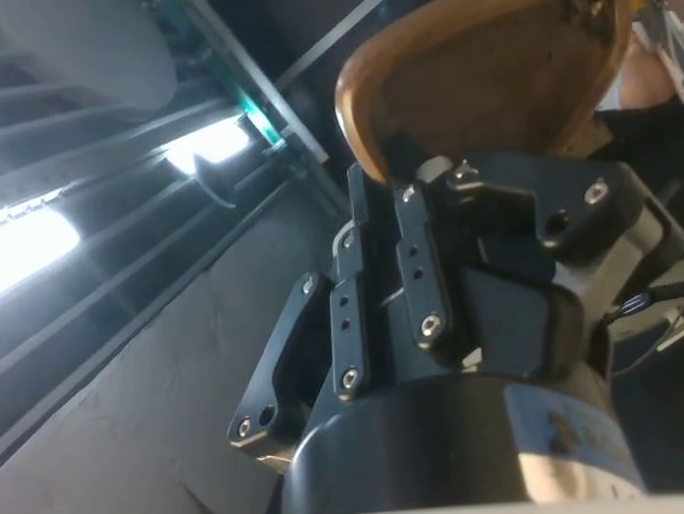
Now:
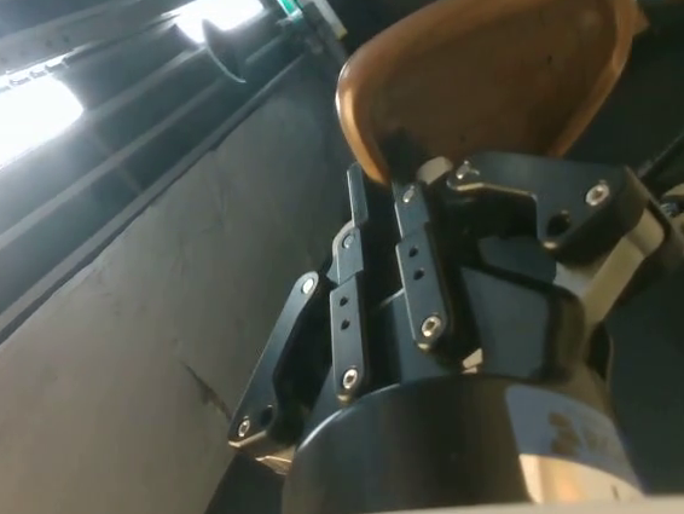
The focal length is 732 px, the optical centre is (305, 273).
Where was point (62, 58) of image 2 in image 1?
[58, 192]
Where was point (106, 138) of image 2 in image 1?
[102, 264]
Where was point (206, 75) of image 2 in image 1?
[196, 202]
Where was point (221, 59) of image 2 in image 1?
[211, 187]
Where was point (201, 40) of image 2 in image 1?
[191, 171]
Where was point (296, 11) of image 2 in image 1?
[280, 141]
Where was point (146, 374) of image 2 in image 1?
[144, 498]
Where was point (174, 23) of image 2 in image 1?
[164, 157]
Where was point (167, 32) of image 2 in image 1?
[158, 165]
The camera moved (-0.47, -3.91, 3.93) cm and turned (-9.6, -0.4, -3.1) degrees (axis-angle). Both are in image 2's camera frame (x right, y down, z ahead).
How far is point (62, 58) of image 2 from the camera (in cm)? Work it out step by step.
Same point in image 1: (58, 192)
Lens distortion: small
With the camera's turn undone = (58, 192) rotated by (9.6, 0.4, 3.1) degrees = (63, 51)
Disparity in y = 51 - 58 = -7 px, too small to triangulate
Estimated depth ≈ 252.6 cm
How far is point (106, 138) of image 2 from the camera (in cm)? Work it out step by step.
Same point in image 1: (102, 264)
Lens distortion: small
With the camera's turn undone = (102, 264) rotated by (9.6, 0.4, 3.1) degrees = (108, 129)
Disparity in y = 129 - 138 = -9 px, too small to triangulate
Estimated depth ≈ 261.5 cm
